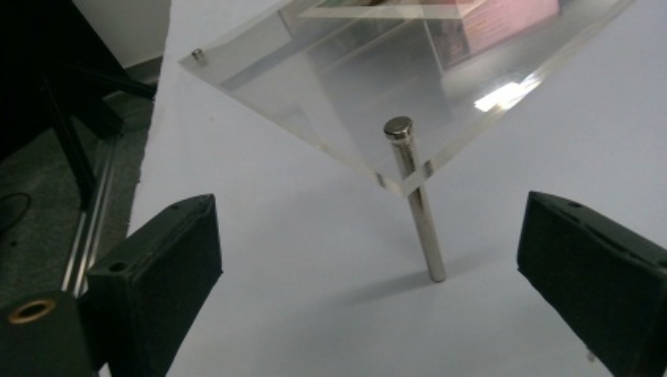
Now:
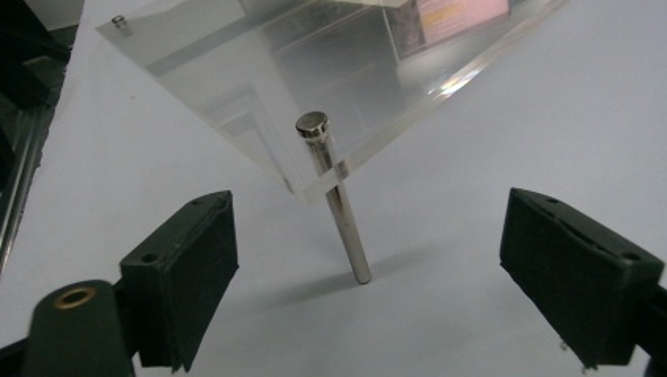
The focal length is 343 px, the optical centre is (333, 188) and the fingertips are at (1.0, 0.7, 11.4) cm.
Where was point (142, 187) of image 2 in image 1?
[226, 197]
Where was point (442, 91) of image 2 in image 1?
[513, 95]
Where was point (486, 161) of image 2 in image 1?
[550, 163]
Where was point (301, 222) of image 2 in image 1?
[375, 224]
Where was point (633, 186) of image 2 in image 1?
out of view
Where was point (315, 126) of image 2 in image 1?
[402, 129]
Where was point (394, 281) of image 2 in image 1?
[468, 280]
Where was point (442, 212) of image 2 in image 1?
[512, 213]
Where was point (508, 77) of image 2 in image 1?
[569, 78]
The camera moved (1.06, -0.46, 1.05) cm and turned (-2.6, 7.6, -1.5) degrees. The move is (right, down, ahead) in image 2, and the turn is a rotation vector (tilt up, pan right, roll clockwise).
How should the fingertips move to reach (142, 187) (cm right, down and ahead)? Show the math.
Same point in image 1: (226, 197)
Lens distortion: small
Corrected for the turn = (226, 197) rotated by (2.6, -7.6, 1.5) degrees = (174, 178)
Shift in x = 174 − 142 = 32 px
Pixels from centre = 174 − 333 = -159 px
Depth = (focal length × move right − pixels from centre × move ahead) / shift = (343 × 1.06 − (-159) × 1.05) / 32 = (363.58 − (-166.95)) / 32 = 530.53 / 32 = 16.6 cm
Right of the camera = (x − centre x) × depth / focal length = (142 − 333) × 16.6 / 343 = -9.2 cm
Down from the camera = (y − centre y) × depth / focal length = (187 − 188) × 16.6 / 343 = 0.0 cm
Offset = (right, down, depth) − fingertips = (-9.2, 0.0, 16.6) − (1.0, 0.7, 11.4) = (-10.2, -0.7, 5.2) cm
Between the fingers? no
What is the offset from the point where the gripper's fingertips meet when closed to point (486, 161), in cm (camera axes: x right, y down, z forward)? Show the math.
Same point in image 1: (550, 163)
Lens distortion: small
Corrected for the turn = (550, 163) rotated by (2.6, -7.6, 1.5) degrees = (492, 154)
Shift in y = 154 − 161 = -7 px, too small to triangulate
Depth ≈ 15.2 cm
Right of the camera = (x − centre x) × depth / focal length = (486 − 333) × 15.2 / 343 = 6.8 cm
Down from the camera = (y − centre y) × depth / focal length = (161 − 188) × 15.2 / 343 = -1.2 cm
Offset = (right, down, depth) − fingertips = (6.8, -1.2, 15.2) − (1.0, 0.7, 11.4) = (5.8, -1.9, 3.8) cm
Between the fingers? no
